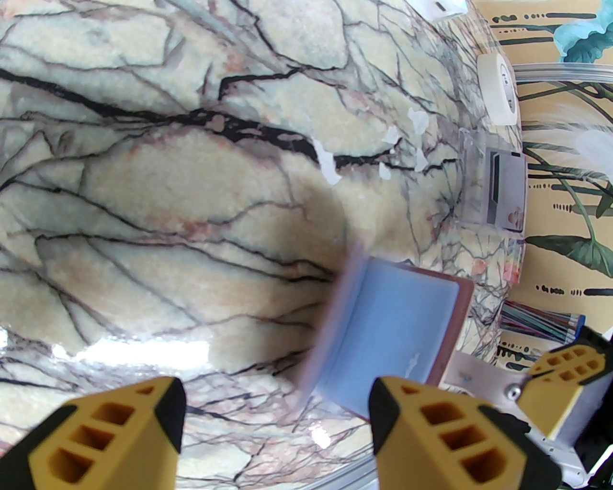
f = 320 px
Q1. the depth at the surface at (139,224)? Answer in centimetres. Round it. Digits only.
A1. 13

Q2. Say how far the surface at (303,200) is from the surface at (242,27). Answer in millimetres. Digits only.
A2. 102

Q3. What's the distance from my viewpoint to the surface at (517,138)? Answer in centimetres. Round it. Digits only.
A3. 50

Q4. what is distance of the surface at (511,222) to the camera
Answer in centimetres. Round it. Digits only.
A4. 28

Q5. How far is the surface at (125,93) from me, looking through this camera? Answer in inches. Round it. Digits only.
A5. 5

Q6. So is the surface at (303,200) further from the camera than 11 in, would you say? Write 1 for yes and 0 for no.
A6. 0

